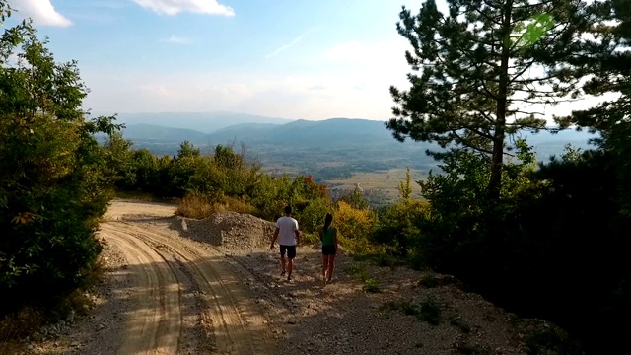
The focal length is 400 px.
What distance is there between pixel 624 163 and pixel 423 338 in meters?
4.48

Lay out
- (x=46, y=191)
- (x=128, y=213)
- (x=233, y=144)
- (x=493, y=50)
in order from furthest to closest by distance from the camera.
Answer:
(x=233, y=144) > (x=128, y=213) > (x=493, y=50) > (x=46, y=191)

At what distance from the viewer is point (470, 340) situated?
7.42 metres

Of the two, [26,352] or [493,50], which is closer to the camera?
[26,352]

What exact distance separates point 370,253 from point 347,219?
6.57 metres

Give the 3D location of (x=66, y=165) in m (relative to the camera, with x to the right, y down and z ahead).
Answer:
(-5.68, -0.28, 9.09)

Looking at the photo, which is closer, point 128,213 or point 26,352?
point 26,352

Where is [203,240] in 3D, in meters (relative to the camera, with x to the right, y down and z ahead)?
(-4.13, 2.31, 14.69)

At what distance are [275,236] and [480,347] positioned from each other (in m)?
5.54

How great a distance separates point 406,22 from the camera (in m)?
14.1

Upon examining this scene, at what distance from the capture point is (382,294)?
982cm

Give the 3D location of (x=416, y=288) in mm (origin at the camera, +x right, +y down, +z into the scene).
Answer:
(2565, 2815, 10102)

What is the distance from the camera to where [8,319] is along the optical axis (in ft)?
23.1

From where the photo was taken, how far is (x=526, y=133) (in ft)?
42.1

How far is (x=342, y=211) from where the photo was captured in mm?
21078

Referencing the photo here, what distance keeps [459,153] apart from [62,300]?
11407 millimetres

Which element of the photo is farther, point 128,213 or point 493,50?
point 128,213

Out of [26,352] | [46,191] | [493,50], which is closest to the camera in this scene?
[26,352]

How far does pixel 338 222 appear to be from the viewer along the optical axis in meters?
19.9

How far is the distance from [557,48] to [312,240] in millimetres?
9893

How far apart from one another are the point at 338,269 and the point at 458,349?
205 inches

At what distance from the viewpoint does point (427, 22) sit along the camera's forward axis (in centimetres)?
1316

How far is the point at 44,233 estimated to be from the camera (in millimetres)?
7484
